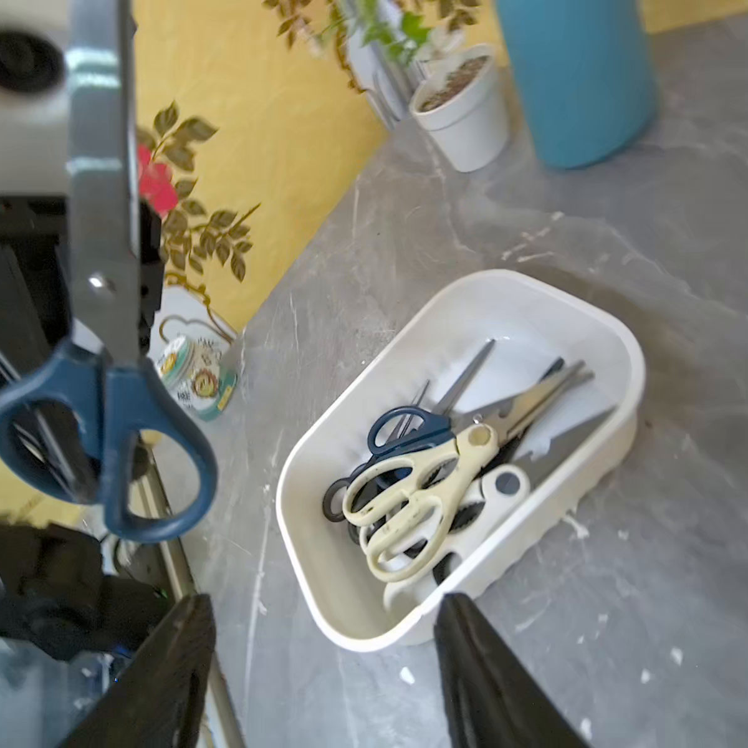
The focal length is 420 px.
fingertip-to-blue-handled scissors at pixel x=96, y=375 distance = 0.07 metres
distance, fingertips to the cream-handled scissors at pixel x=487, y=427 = 0.23 metres
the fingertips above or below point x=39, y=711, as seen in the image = above
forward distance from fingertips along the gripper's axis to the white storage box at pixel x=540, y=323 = 0.24 metres
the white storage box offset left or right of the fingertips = 0.16 metres right
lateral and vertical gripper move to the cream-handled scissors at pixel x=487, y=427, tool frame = 0.12 metres right, 0.07 metres down
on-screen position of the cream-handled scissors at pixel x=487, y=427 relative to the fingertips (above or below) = above
